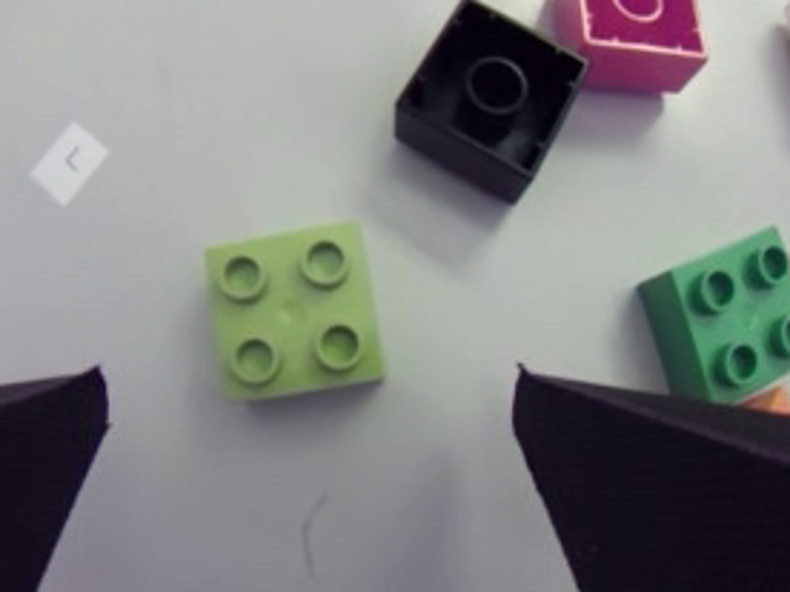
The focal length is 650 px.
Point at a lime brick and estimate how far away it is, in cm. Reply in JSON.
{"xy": [287, 281], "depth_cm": 12.5}
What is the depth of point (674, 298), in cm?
11.9
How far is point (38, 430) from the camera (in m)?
0.081
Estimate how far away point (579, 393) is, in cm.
8.5
